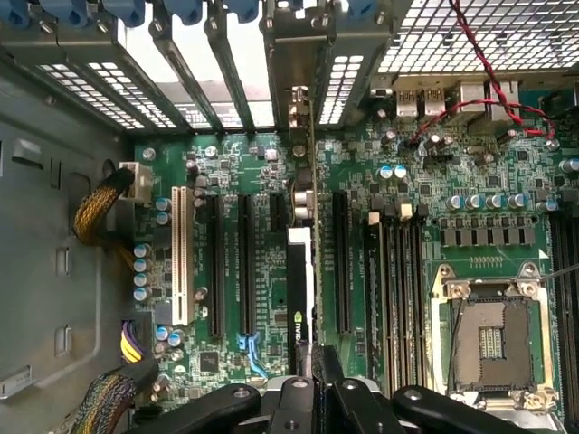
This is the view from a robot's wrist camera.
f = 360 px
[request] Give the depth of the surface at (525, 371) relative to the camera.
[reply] 8.9 inches
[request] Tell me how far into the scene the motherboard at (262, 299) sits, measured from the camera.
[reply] 9.1 inches
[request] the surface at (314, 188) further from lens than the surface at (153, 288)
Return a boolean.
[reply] false
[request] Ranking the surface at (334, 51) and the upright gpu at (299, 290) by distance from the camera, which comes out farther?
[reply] the upright gpu at (299, 290)
